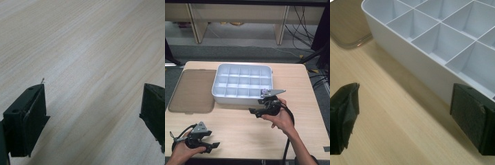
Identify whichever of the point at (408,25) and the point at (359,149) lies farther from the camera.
the point at (408,25)
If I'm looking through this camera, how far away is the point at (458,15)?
26.1 cm
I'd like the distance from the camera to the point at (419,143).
19.1 cm
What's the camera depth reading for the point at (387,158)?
18.2 cm
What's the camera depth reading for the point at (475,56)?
22.4 cm
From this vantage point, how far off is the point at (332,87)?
24.3 cm
